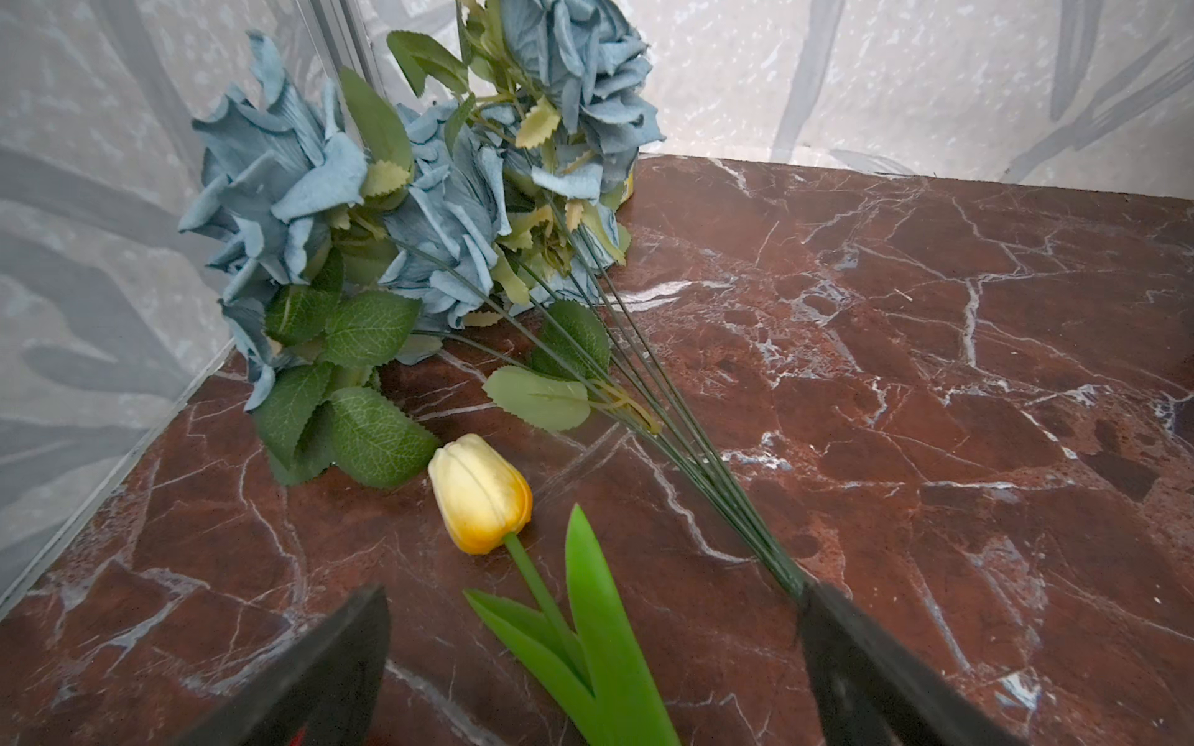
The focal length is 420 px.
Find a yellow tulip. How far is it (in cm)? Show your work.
Location: (481, 493)
Edges: (450, 442), (504, 537)
Apparent size = √((504 − 450)² + (537 − 442)²) = 109 px
Actual size ≈ 4.0 cm
Distance = focal length × actual size ÷ apparent size = 420 × 4.0 ÷ 109 = 15.4 cm
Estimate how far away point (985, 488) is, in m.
0.20
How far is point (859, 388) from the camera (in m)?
0.23
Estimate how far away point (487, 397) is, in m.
0.22
